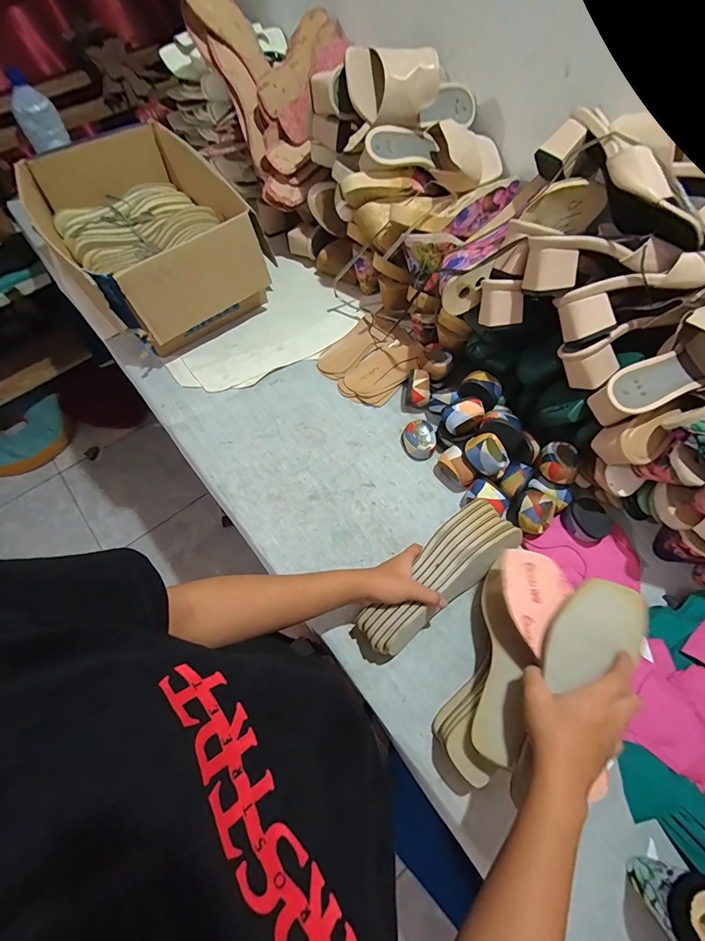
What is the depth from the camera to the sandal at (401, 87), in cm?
58.2
